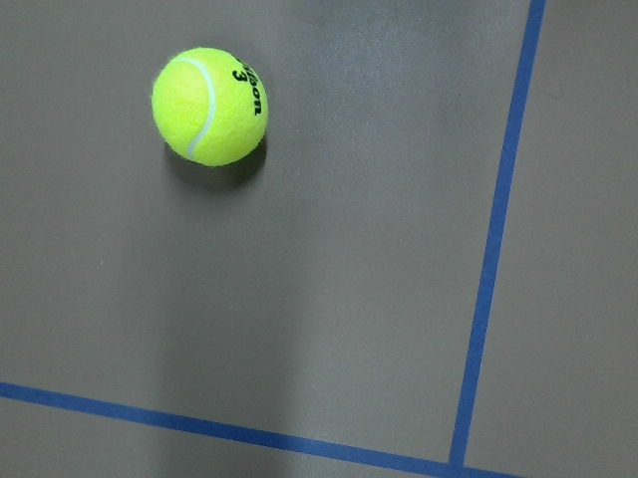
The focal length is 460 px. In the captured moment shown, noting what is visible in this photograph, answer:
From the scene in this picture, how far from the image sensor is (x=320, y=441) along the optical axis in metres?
0.308

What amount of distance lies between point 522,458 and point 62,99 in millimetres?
396

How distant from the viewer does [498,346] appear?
1.009ft

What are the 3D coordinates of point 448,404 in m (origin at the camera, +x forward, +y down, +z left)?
(0.307, 0.112, -0.086)

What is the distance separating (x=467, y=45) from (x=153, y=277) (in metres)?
0.266

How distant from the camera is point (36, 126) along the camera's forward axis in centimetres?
31.6

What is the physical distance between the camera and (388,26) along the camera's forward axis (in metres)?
0.314

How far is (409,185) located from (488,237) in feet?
0.210

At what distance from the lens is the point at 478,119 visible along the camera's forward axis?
31.2cm

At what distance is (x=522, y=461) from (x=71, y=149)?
14.60 inches

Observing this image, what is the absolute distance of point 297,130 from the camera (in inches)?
12.33

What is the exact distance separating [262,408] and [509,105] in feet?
0.869

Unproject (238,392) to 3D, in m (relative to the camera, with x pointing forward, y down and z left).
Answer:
(0.309, 0.105, 0.054)

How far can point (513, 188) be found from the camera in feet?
1.018

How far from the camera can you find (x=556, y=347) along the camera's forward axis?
307 millimetres

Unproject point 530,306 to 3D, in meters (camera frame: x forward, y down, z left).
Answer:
(0.308, 0.046, -0.142)

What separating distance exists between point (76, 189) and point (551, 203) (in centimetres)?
32.3

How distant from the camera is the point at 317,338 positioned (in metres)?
0.310
